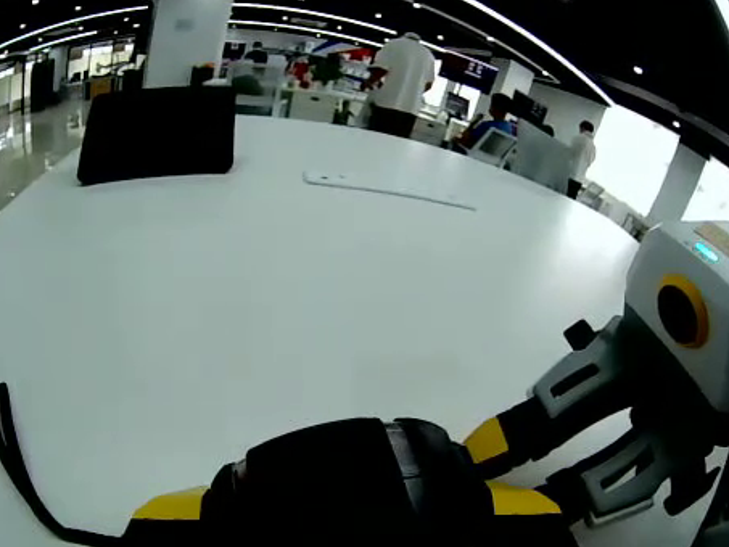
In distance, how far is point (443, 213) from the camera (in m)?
0.476

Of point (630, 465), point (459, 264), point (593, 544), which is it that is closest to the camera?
point (630, 465)

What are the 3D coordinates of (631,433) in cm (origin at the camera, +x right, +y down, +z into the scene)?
(12.0, 6.5, 10.4)

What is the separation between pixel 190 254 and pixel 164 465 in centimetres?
17.6

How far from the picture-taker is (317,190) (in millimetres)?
427

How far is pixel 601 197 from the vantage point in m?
4.716

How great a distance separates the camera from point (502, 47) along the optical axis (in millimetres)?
5167

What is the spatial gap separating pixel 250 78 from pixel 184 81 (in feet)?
7.267

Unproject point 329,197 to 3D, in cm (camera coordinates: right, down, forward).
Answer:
(-4.4, -9.6, 41.7)

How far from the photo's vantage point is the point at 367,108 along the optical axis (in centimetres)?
290.0

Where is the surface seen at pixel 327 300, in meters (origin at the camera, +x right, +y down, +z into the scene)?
(-0.027, 0.019, 0.248)

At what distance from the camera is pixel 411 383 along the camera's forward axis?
20.1cm

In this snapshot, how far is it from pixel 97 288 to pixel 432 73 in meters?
3.152

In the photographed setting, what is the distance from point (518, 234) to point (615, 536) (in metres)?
0.459

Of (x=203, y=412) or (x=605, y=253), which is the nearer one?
(x=203, y=412)

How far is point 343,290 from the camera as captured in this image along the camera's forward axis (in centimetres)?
26.3

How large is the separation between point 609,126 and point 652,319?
6.881 metres

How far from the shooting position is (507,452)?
0.426 ft

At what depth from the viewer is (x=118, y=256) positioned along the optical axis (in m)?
0.230

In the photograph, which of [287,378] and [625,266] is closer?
[287,378]

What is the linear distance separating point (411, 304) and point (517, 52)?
22.746 feet

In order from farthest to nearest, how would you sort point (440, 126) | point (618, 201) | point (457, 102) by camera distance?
point (618, 201)
point (457, 102)
point (440, 126)

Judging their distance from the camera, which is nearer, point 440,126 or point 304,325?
point 304,325
